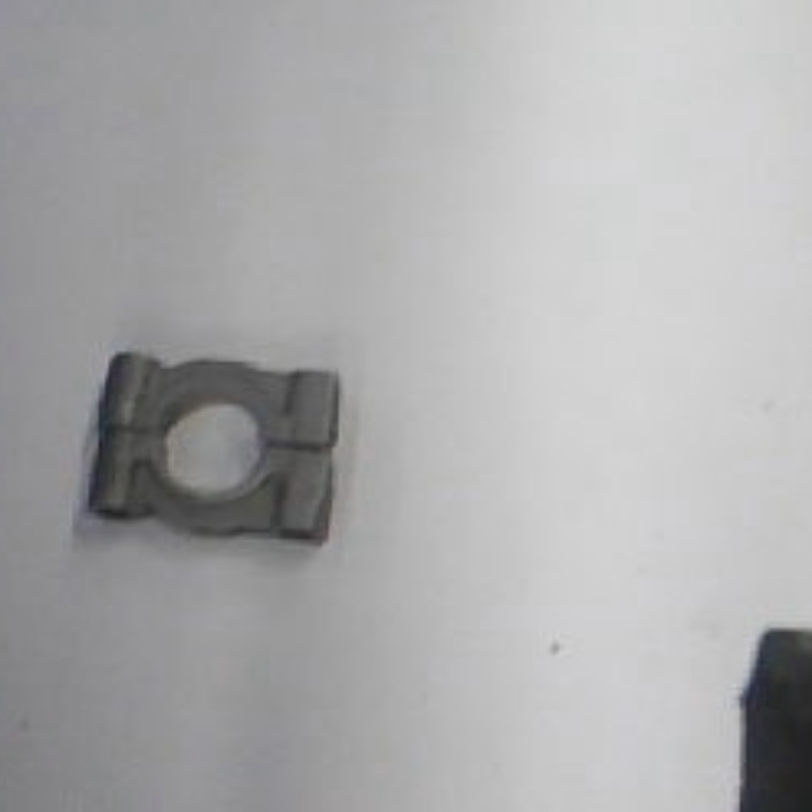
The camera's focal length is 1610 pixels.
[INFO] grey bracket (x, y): (x=218, y=452)
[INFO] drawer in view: No.
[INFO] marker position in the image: No marker visible.
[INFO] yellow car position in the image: Not in the image.
